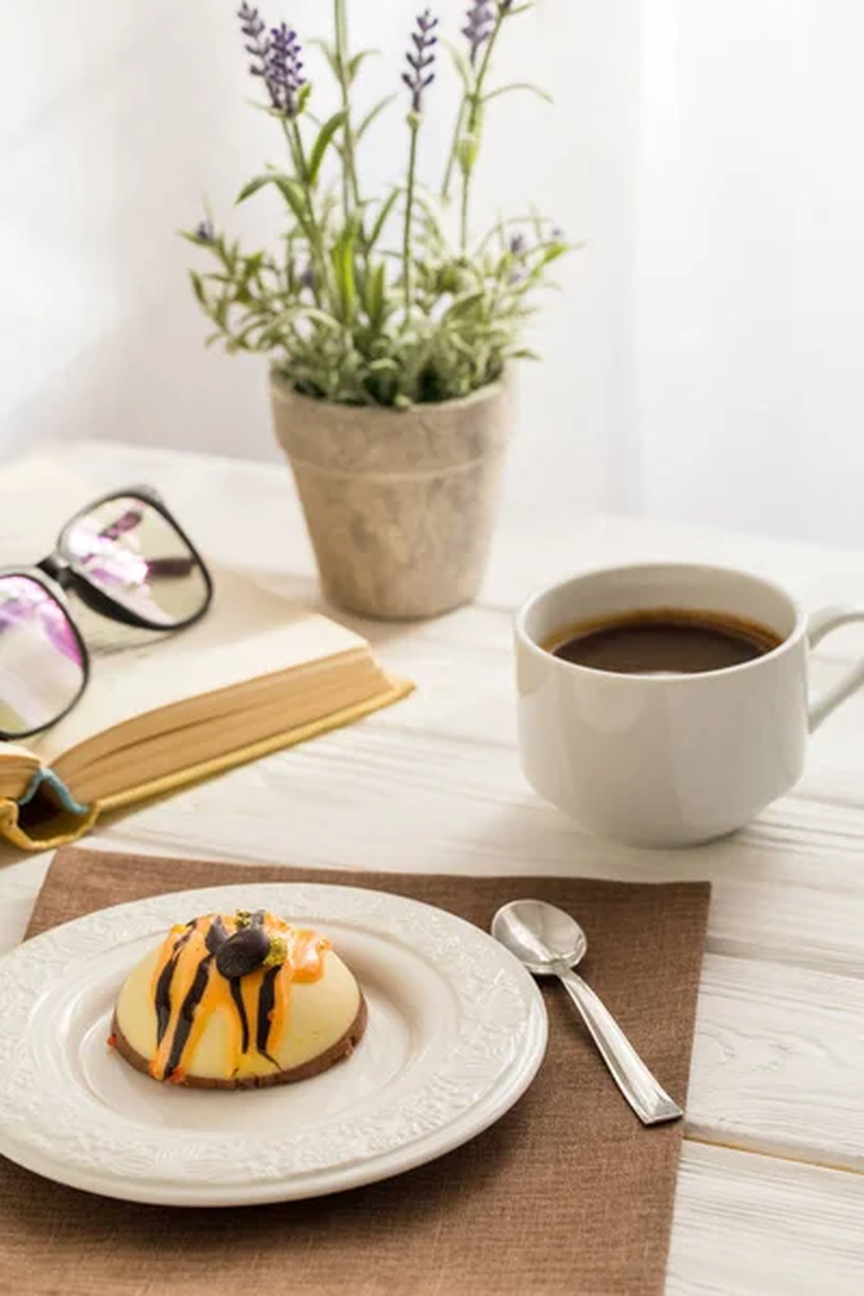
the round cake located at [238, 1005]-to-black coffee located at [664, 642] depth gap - 141 mm.
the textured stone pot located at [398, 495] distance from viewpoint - 988 mm.
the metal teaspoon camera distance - 779 mm.
